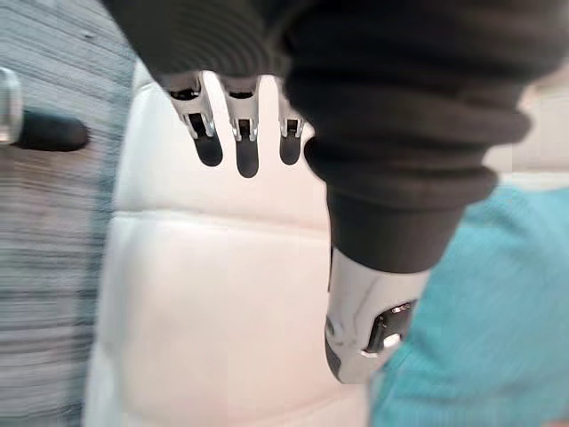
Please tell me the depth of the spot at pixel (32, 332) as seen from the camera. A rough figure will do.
43 cm

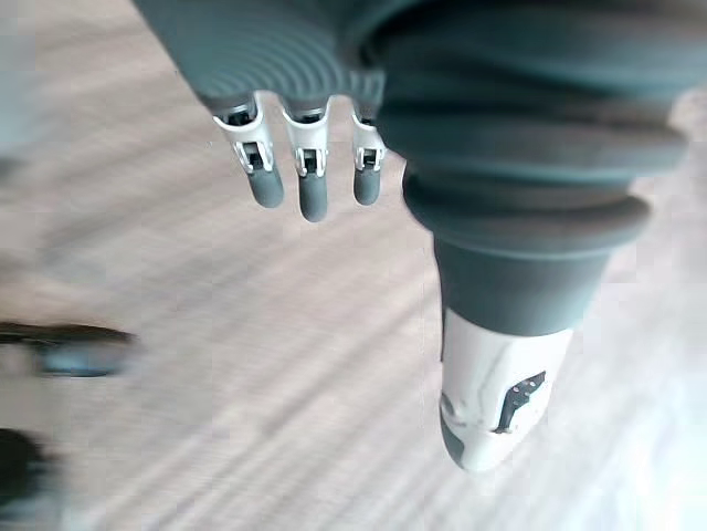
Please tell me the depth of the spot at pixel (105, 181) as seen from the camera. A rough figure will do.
51 cm

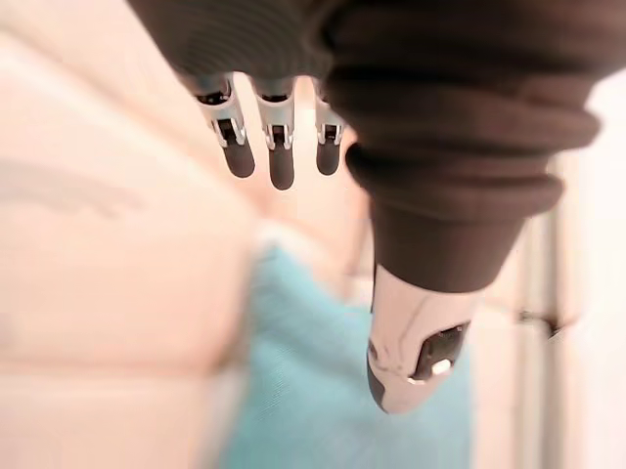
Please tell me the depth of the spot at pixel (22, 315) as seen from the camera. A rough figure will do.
16 cm

